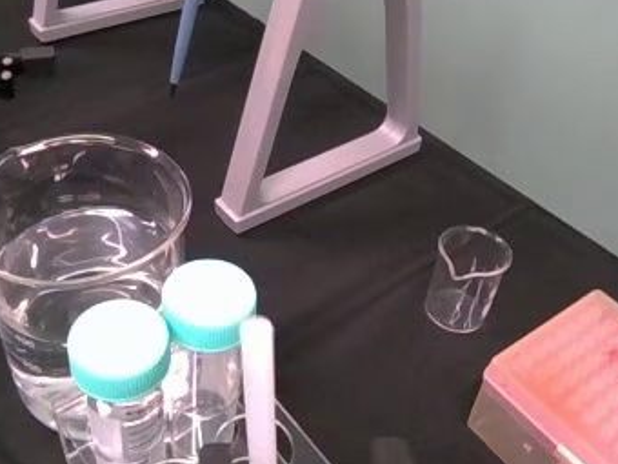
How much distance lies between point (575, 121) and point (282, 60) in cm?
47.0

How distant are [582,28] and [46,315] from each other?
61.5 centimetres

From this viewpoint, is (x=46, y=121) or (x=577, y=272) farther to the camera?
(x=46, y=121)

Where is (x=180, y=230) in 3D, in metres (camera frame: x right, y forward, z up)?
(-0.051, 0.279, 0.001)

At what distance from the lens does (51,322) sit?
271 mm

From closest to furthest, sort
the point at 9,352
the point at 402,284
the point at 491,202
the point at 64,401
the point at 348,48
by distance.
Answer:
the point at 64,401, the point at 9,352, the point at 402,284, the point at 491,202, the point at 348,48

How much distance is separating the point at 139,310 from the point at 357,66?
78.6 cm

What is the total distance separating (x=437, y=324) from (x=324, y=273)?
0.237 feet

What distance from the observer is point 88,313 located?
0.786 feet

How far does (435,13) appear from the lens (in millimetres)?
841

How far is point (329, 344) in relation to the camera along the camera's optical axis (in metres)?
0.397

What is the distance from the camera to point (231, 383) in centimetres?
27.1

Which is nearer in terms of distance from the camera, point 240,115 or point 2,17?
point 240,115

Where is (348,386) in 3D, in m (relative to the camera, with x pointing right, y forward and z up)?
(0.020, 0.378, -0.081)

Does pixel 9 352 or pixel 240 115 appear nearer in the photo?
pixel 9 352

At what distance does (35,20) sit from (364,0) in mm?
457

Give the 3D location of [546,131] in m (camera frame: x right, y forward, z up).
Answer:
(0.255, 0.791, 0.109)

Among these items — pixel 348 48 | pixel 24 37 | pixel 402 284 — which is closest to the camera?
pixel 402 284

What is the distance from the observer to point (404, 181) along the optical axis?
0.505m

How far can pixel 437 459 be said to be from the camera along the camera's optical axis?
353mm

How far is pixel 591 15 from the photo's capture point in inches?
27.37

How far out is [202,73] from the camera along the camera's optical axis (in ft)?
1.907

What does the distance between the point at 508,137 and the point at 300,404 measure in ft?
1.824
